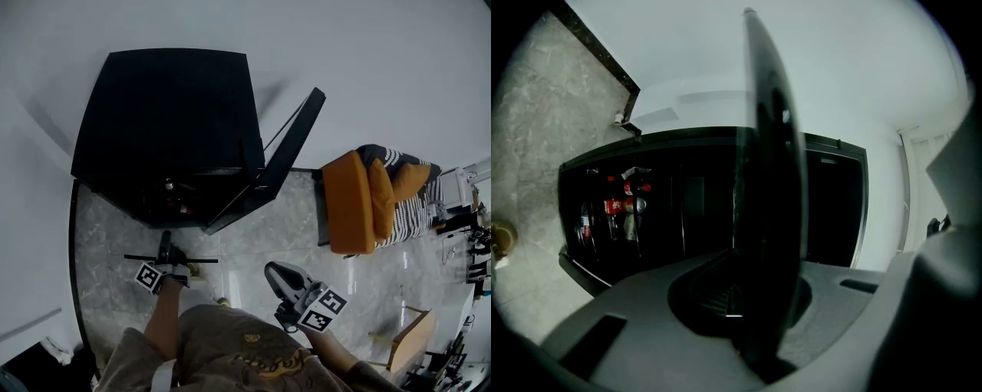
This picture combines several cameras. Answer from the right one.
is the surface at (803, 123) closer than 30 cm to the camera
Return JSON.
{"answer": false}
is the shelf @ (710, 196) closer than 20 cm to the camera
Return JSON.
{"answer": false}
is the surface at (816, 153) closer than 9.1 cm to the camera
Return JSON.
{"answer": false}
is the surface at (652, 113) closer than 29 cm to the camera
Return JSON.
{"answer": false}
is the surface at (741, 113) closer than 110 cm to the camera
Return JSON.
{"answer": true}
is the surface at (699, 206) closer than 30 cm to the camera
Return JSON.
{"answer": false}
